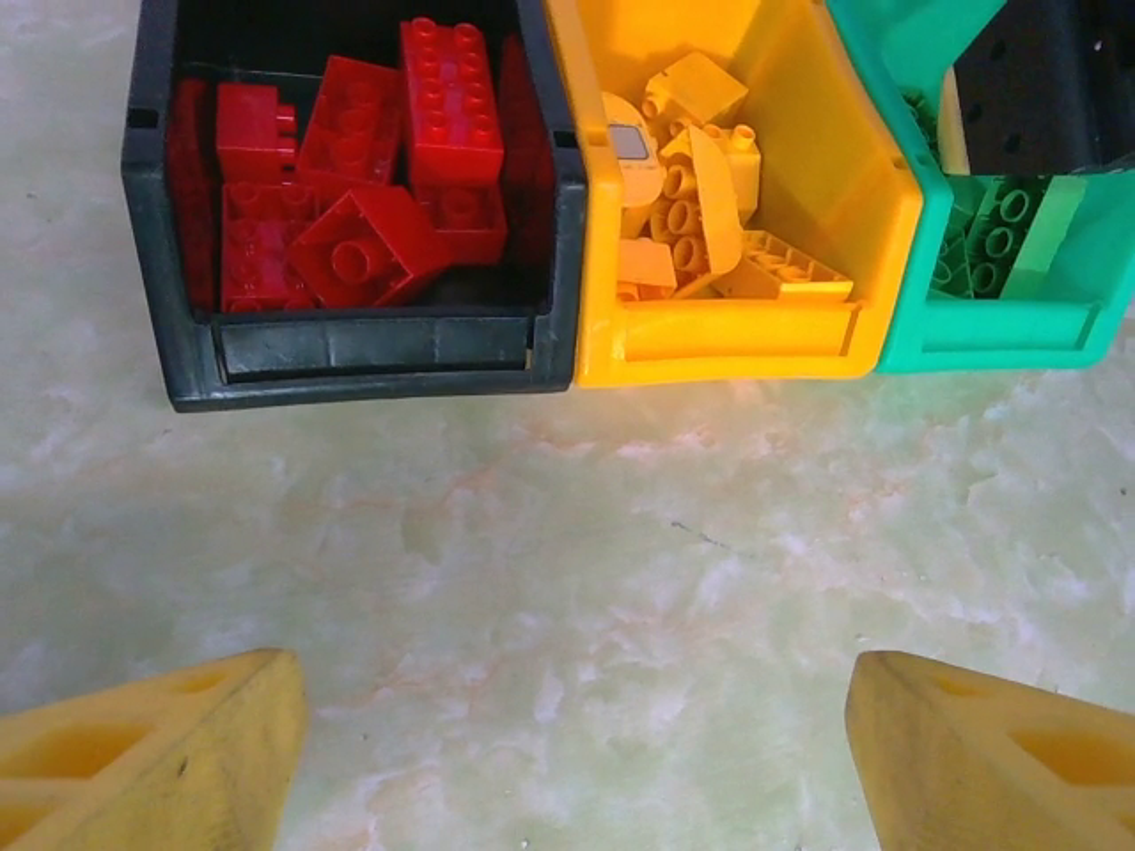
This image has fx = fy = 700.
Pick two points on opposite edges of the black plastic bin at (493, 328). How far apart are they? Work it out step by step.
Real span ≈ 12.0 cm
Edge pixels: (128, 205), (584, 205)
Span in pixels = 584 − 128 = 456 px
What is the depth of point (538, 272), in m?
0.223
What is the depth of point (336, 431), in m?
0.234
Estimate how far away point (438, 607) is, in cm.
21.8
